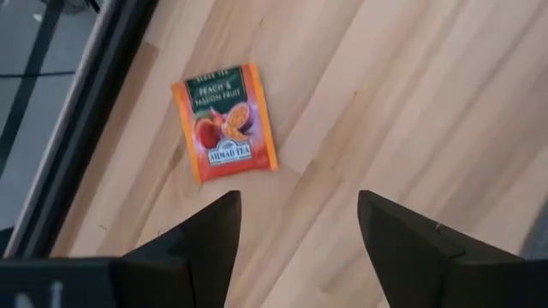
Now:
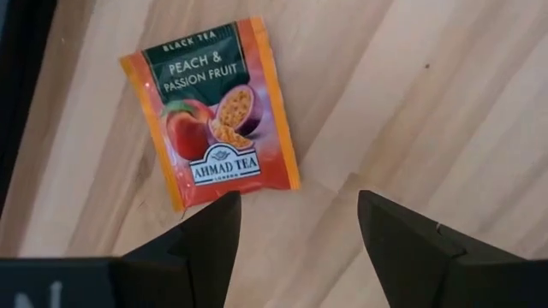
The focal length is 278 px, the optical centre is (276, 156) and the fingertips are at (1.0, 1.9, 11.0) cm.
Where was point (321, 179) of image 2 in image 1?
[292, 164]
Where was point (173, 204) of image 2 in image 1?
[194, 180]
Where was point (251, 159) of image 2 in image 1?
[246, 148]
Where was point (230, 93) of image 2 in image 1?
[235, 107]
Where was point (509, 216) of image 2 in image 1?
[419, 186]
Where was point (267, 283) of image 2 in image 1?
[254, 242]
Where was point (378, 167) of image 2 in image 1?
[329, 155]
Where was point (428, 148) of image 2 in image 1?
[360, 142]
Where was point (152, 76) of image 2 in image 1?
[189, 96]
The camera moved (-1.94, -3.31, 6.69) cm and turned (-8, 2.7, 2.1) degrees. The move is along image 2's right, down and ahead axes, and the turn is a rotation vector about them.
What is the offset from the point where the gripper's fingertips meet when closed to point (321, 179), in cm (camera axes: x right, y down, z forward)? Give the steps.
In image 1: (292, 164)
Lens distortion: small
With the camera's turn undone = (292, 164) rotated by (8, -2.7, -2.1) degrees = (278, 125)
Parallax in y = 125 − 179 = -54 px
Pixels from centre = 125 − 156 = -31 px
Depth = (focal length × move down − pixels from centre × move ahead) ÷ parallax = (278 × (-3.31) − (-31) × 6.69) ÷ (-54) = (-920.18 − (-207.39)) ÷ (-54) = -712.79 ÷ (-54) = 13.2 cm
Right of the camera = (x − centre x) × depth ÷ focal length = (321 − 276) × 13.2 ÷ 278 = 2.1 cm
Down from the camera = (y − centre y) × depth ÷ focal length = (179 − 156) × 13.2 ÷ 278 = 1.1 cm
From the fingertips = (right, down, depth) − fingertips = (2.1, 1.1, 13.2) − (1.0, 1.9, 11.0) = (1.1, -0.8, 2.2) cm
Between the fingers? no
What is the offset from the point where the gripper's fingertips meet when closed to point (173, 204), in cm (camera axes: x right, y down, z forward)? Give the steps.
In image 1: (194, 180)
Lens distortion: small
With the camera's turn undone = (194, 180) rotated by (8, -2.7, -2.1) degrees = (180, 144)
Parallax in y = 144 − 204 = -60 px
Pixels from centre = 144 − 156 = -12 px
Depth = (focal length × move down − pixels from centre × move ahead) ÷ parallax = (278 × (-3.31) − (-12) × 6.69) ÷ (-60) = (-920.18 − (-80.28)) ÷ (-60) = -839.9 ÷ (-60) = 14.0 cm
Right of the camera = (x − centre x) × depth ÷ focal length = (173 − 276) × 14.0 ÷ 278 = -5.2 cm
Down from the camera = (y − centre y) × depth ÷ focal length = (204 − 156) × 14.0 ÷ 278 = 2.4 cm
From the fingertips = (right, down, depth) − fingertips = (-5.2, 2.4, 14.0) − (1.0, 1.9, 11.0) = (-6.2, 0.5, 3.0) cm
Between the fingers? no
